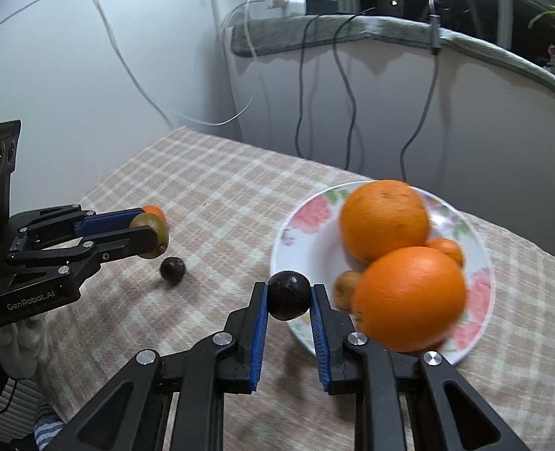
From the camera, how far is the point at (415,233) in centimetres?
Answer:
15.3
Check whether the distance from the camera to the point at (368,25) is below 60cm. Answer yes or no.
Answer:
Yes
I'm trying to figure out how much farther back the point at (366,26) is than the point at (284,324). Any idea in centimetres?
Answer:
10.0
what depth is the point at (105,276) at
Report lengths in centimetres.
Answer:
22.3
